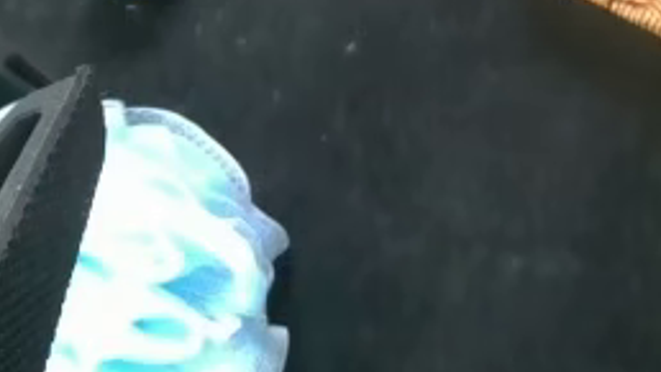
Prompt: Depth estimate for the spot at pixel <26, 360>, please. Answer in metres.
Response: 0.101

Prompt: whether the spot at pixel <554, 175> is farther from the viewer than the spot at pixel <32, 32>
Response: no

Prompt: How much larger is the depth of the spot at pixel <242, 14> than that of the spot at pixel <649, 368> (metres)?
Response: 0.113

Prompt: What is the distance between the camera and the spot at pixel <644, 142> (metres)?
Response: 0.298

